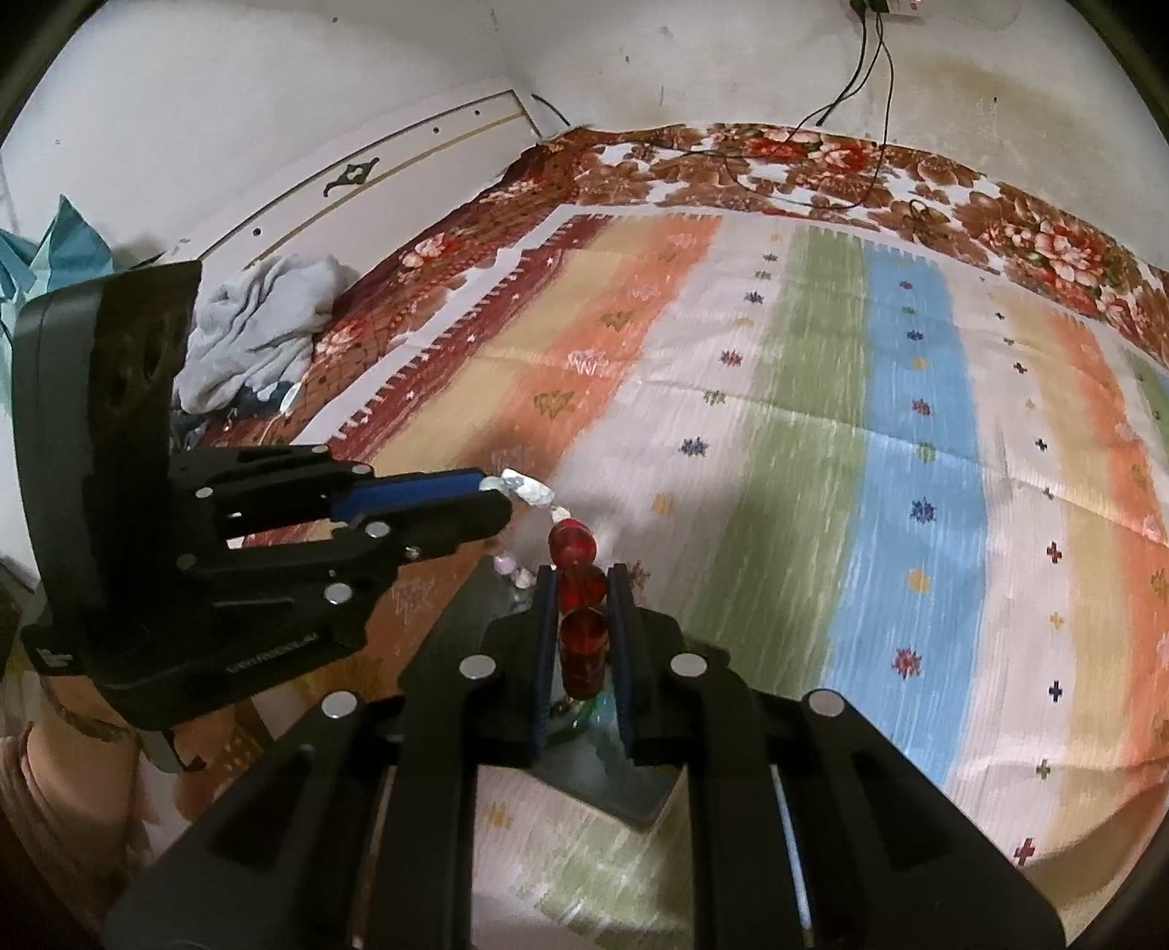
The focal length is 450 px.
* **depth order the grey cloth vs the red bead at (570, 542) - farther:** the grey cloth
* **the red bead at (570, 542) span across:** 1.3 cm
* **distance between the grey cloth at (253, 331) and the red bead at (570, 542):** 63.2 cm
